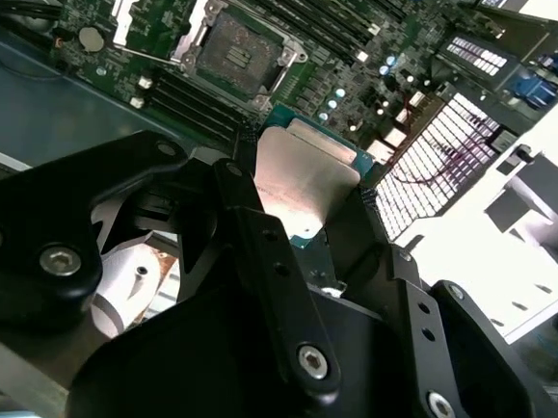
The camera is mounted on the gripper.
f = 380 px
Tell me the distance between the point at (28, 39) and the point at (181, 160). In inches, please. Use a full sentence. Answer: The direct distance between the point at (28, 39) and the point at (181, 160) works out to 13.0 inches.
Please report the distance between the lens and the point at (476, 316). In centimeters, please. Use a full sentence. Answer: From the viewpoint of this photo, the point at (476, 316) is 10.2 centimeters away.
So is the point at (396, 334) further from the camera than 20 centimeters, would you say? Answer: Nope.
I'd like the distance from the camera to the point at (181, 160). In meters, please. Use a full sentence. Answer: In this image, the depth of the point at (181, 160) is roughly 0.105 meters.
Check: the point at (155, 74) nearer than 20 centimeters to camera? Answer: Nope.
